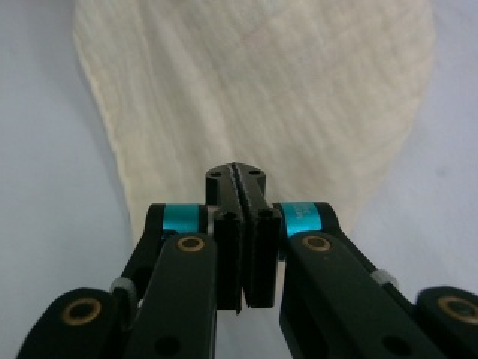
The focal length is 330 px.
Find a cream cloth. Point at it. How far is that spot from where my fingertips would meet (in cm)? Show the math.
Where the fingertips would meet: pixel (224, 198), depth ≈ 11.2 cm
Cream cloth: pixel (277, 86), depth ≈ 15.8 cm
Forward = object depth - fingertip depth = 15.8 - 11.2 = 4.6 cm
Right of the fingertips ≈ 2.9 cm
Down from the fingertips ≈ -5.2 cm
Straight-line distance = sqrt(forward^2 + right^2 + down^2) = sqrt(4.6^2 + 2.9^2 + (-5.2)^2) = 7.5 cm
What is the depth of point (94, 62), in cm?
17.4
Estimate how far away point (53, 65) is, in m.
0.17
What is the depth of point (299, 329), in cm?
6.5
